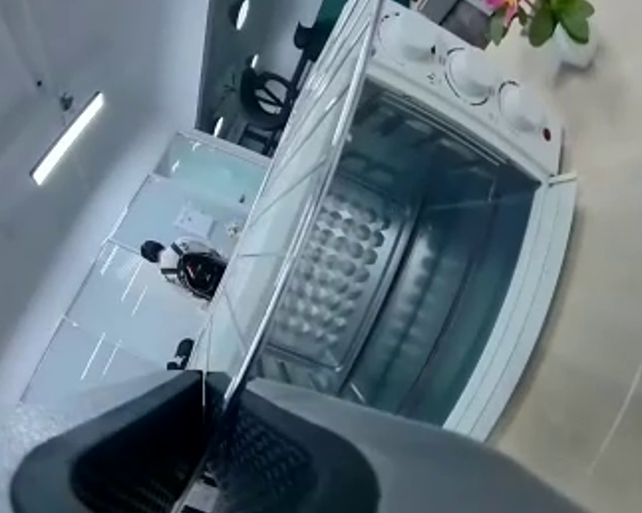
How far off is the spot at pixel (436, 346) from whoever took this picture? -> 36.7 centimeters
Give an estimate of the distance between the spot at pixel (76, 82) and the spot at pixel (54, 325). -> 318.4 centimeters
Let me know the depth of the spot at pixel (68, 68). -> 234.7 centimeters
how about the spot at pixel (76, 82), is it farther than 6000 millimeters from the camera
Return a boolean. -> false
